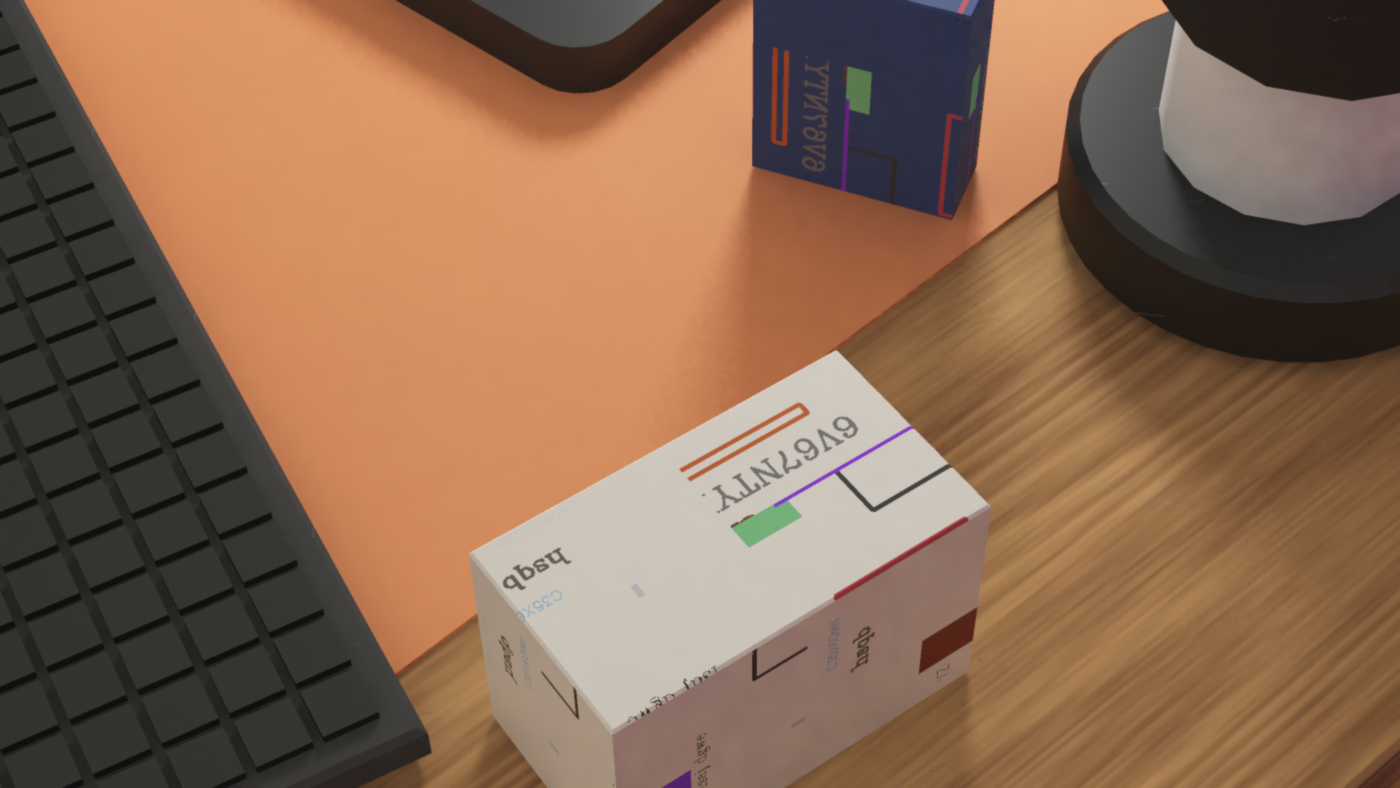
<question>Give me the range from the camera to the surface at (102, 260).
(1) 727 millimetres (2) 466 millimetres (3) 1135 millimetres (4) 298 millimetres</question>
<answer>1</answer>
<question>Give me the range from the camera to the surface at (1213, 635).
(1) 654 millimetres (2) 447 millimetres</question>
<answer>1</answer>
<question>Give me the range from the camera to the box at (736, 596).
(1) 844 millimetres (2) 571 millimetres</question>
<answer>2</answer>
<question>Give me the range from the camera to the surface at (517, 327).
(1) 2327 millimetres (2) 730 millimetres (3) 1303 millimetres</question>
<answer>2</answer>
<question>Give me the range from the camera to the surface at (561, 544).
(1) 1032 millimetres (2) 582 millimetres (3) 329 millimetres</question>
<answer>2</answer>
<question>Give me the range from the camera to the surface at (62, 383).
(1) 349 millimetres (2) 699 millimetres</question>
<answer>2</answer>
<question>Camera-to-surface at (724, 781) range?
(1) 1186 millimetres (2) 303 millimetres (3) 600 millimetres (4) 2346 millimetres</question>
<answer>3</answer>
